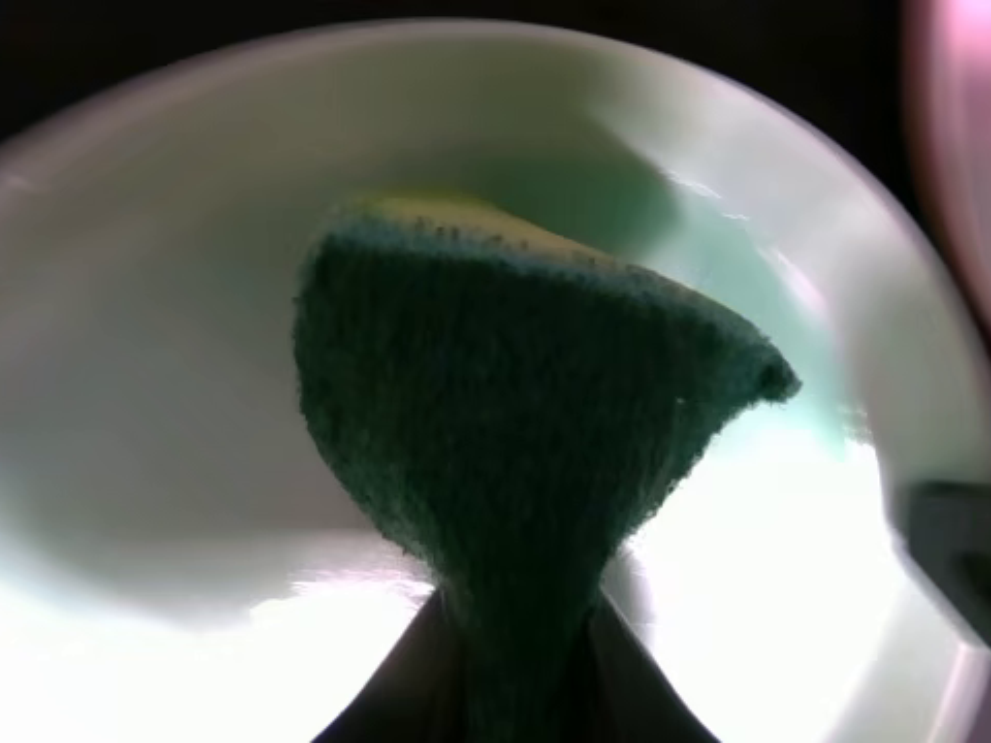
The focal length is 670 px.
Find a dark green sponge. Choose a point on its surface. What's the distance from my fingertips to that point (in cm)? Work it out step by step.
Where the fingertips would meet: pixel (512, 609), depth ≈ 9.5 cm
Dark green sponge: pixel (515, 413), depth ≈ 7.5 cm
Ahead = object depth − fingertip depth = 7.5 − 9.5 = -2.0 cm
Right of the fingertips ≈ 0.1 cm
Down from the fingertips ≈ -2.9 cm
Distance = √(ahead² + right² + down²) = √((-2.0)² + 0.1² + (-2.9)²) = 3.5 cm
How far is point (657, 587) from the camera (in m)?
0.125
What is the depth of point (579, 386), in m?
0.075
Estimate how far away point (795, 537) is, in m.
0.128
